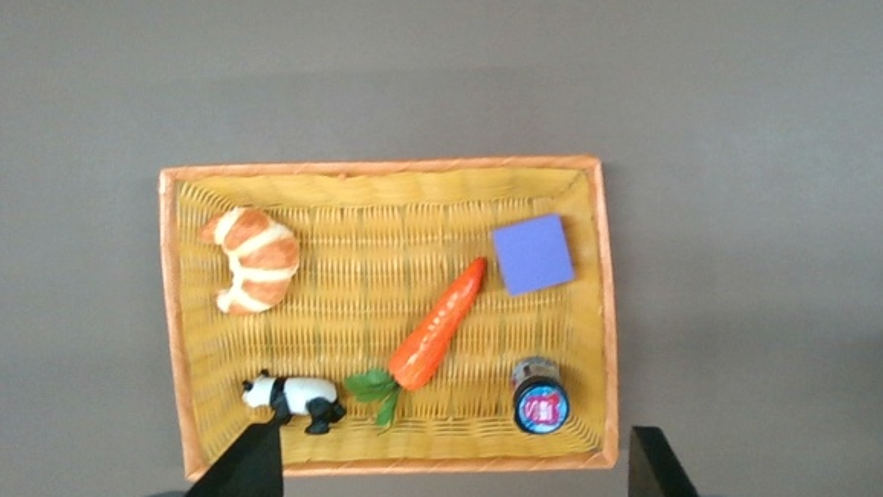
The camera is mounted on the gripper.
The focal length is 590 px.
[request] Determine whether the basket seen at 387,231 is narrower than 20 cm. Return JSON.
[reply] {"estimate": false}
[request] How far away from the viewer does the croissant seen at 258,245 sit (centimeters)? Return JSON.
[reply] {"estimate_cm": 53.6}
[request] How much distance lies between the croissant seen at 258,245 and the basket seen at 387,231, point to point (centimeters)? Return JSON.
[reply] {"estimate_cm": 11.9}
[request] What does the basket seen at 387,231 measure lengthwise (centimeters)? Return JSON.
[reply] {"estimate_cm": 39.7}
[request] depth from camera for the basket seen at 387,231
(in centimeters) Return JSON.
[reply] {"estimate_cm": 58.5}
